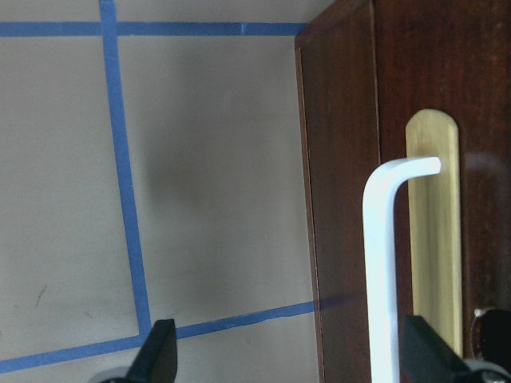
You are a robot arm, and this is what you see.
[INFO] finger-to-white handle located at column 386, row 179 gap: 7.6 cm
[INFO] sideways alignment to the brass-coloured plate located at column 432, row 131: Right by 6.3 cm
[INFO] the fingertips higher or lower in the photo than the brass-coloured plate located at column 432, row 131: Lower
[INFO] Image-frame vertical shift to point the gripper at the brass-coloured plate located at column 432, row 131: Up
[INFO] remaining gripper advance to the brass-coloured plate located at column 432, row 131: 1.0 cm
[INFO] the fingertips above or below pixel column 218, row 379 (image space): Above
